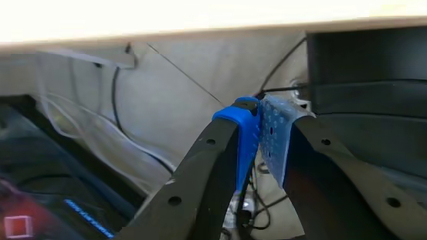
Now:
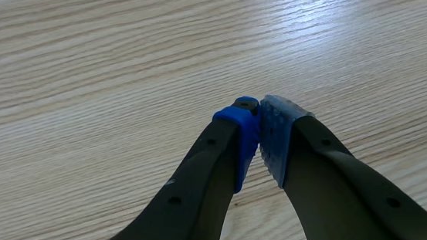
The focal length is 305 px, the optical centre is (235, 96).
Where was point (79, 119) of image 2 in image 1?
out of view
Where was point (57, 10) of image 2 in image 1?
out of view
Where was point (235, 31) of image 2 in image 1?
out of view
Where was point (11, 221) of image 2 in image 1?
out of view
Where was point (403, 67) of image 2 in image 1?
out of view
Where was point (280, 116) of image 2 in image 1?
on the gripper
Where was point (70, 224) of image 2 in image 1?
out of view
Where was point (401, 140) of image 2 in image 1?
out of view
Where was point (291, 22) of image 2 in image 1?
out of view
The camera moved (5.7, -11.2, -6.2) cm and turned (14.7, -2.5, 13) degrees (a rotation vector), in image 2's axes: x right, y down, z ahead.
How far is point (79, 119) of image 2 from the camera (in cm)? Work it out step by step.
Same point in image 1: out of view, so can't triangulate
Depth ≈ 17.7 cm
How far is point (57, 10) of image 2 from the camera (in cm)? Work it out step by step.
Same point in image 1: out of view, so can't triangulate
Depth ≈ 19.2 cm
